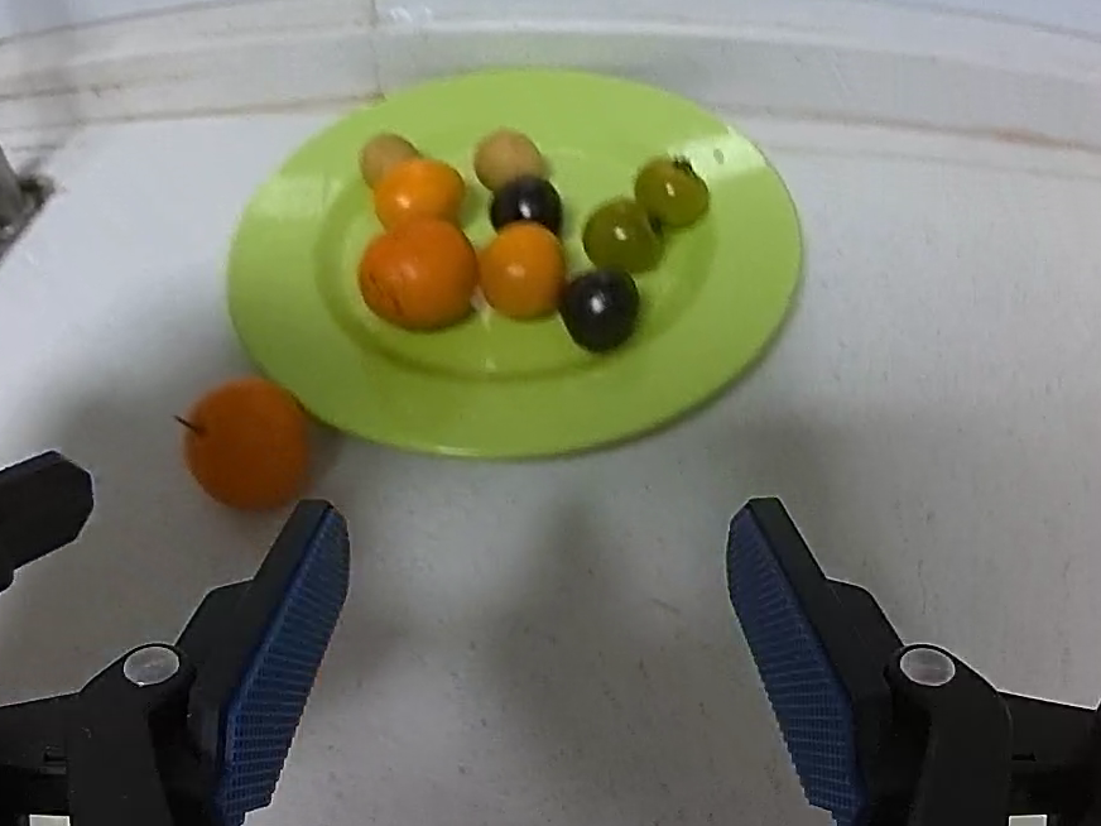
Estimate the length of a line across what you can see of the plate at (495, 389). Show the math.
Physical size ≈ 21.3 cm
Edges: (229, 263), (801, 263)
Size in pixels = 801 - 229 = 572 px
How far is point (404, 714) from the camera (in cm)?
18.2
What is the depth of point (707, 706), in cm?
18.0
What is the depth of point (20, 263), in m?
0.33
